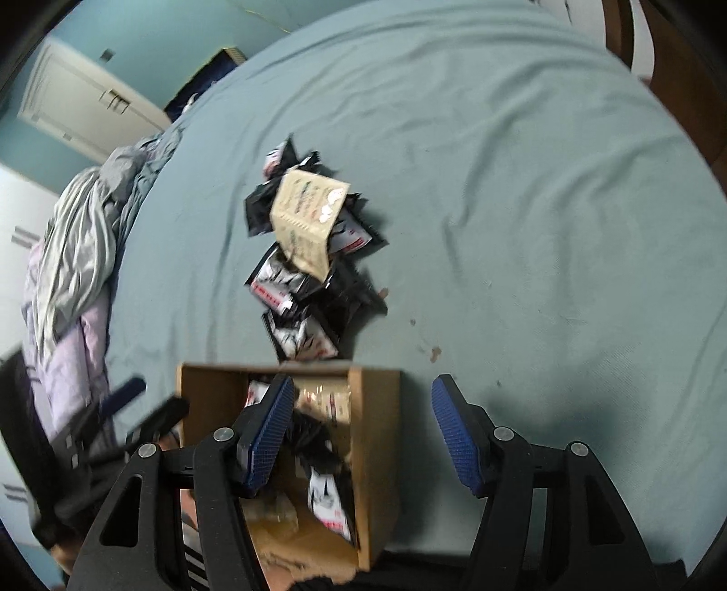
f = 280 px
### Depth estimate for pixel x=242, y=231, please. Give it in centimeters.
30.2

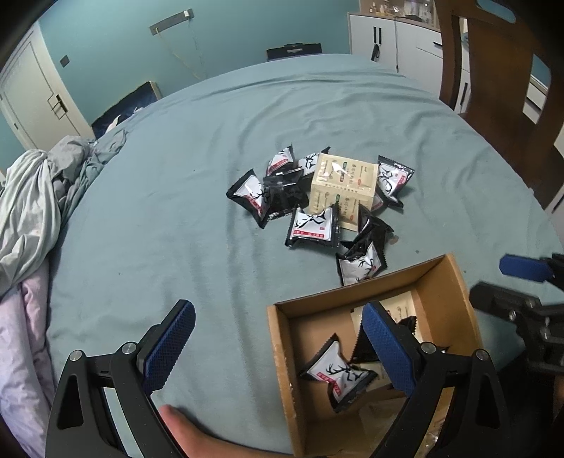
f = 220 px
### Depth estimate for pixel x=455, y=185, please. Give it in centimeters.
26.5

